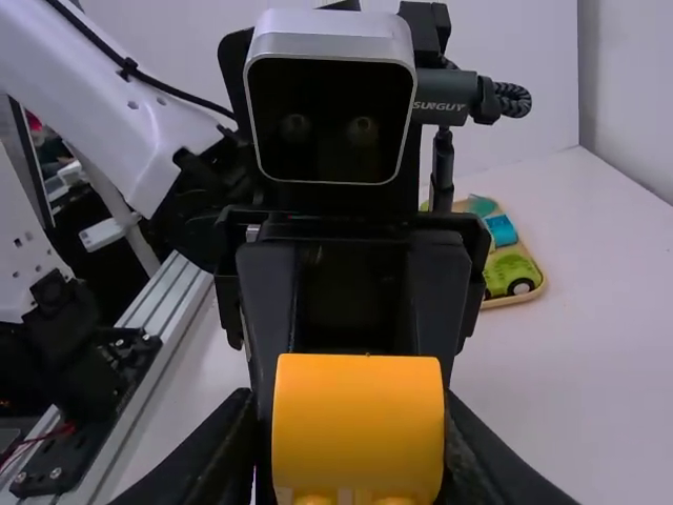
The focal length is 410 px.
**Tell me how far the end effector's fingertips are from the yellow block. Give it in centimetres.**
2.0 centimeters

